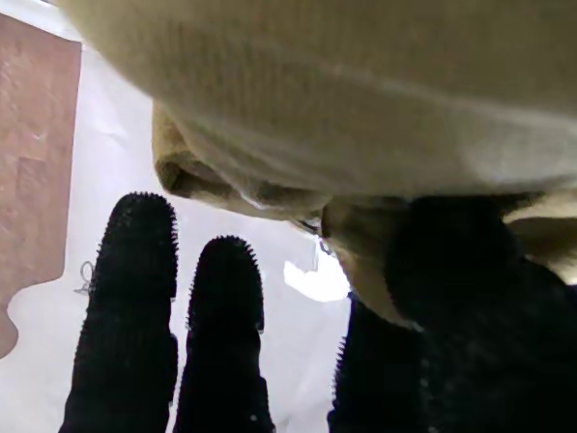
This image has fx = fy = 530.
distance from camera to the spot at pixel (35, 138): 46.1 cm
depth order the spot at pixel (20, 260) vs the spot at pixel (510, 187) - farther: The spot at pixel (20, 260)
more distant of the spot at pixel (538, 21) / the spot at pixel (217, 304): The spot at pixel (217, 304)
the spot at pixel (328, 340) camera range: 94.0 cm
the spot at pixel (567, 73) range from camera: 6.6 cm
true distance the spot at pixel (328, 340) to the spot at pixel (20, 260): 60.4 cm
